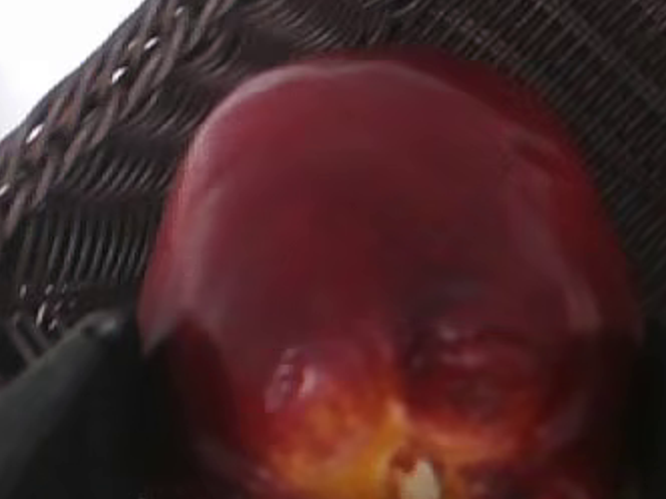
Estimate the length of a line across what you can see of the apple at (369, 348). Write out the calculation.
Physical span ≈ 5.5 cm
Edge pixels: (140, 316), (626, 384)
Apparent span = sqrt((626 - 140)^2 + (384 - 316)^2) = 491 px
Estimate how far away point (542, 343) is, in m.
0.102
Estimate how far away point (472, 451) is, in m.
0.099
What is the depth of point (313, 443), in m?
0.098
